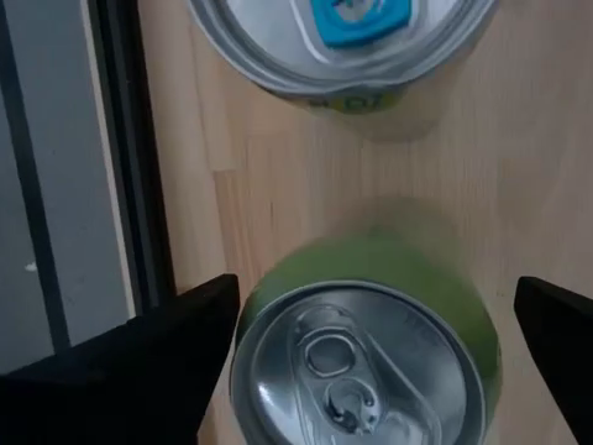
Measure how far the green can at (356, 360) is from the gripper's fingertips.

0.031 m away.

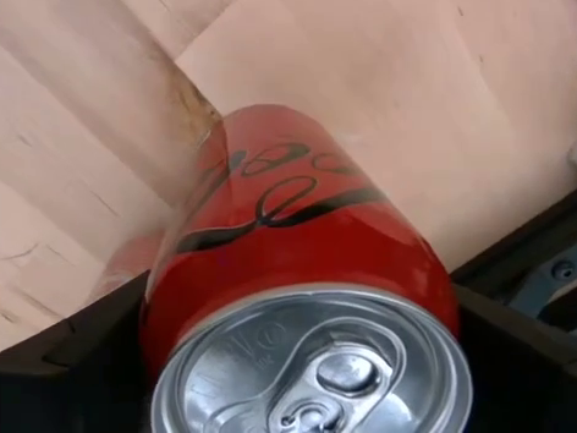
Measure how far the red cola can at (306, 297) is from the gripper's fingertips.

0.048 m away.

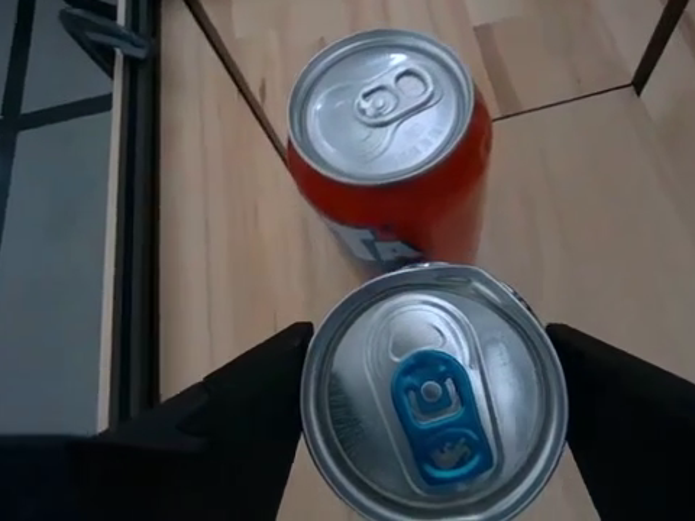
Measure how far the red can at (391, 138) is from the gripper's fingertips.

0.055 m away.

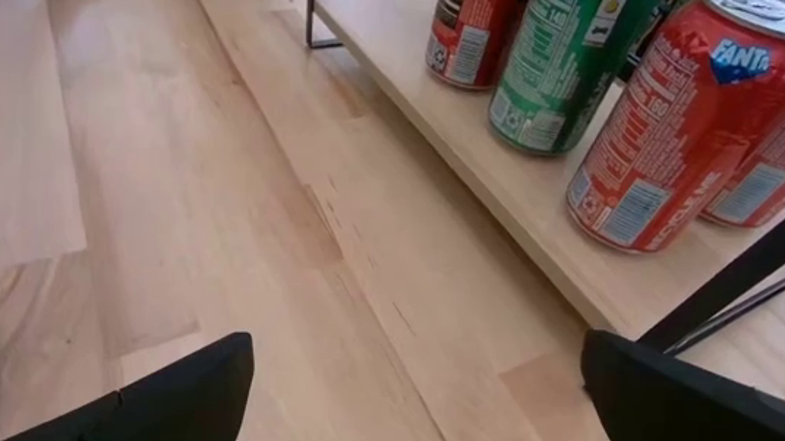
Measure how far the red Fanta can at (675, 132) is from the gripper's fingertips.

0.174 m away.

